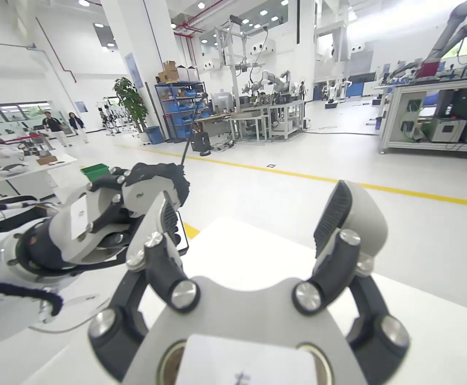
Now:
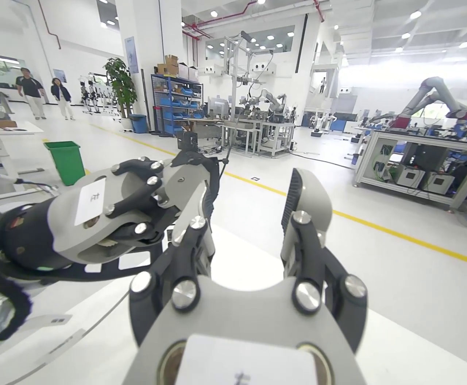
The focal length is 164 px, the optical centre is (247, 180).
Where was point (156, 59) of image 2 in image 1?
[156, 69]
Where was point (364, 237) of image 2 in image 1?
[398, 206]
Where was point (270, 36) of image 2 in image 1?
[262, 11]
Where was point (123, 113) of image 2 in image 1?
[139, 128]
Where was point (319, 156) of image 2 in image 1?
[337, 128]
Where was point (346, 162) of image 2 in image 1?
[369, 129]
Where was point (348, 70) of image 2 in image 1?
[358, 24]
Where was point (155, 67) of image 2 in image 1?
[157, 77]
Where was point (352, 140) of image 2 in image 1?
[374, 102]
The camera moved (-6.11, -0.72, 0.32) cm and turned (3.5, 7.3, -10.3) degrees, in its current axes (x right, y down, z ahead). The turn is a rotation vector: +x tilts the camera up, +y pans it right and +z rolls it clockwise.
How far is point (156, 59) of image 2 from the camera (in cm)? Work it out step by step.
Match in image 1: (156, 69)
Lens distortion: small
Corrected for the turn = (156, 69) rotated by (-3.5, -7.3, 10.3) degrees = (153, 59)
Parallax in x = 153 - 156 = -3 px, too small to triangulate
Estimated depth ≈ 430.8 cm
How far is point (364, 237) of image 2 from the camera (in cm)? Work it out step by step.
Match in image 1: (398, 206)
Lens distortion: small
Corrected for the turn = (398, 206) rotated by (-3.5, -7.3, 10.3) degrees = (358, 236)
Parallax in x = 358 - 364 = -6 px, too small to triangulate
Estimated depth ≈ 162.5 cm
